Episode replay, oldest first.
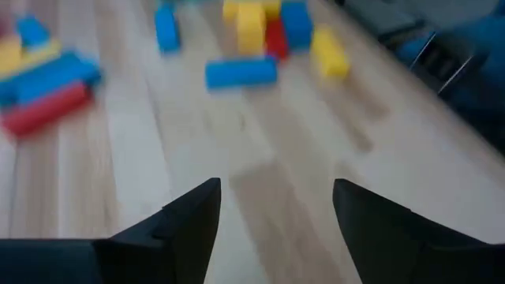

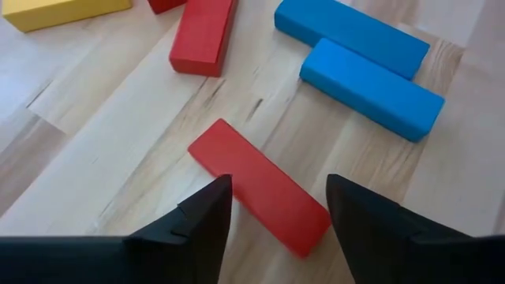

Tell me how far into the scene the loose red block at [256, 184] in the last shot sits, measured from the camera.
It's about 12.5cm away.
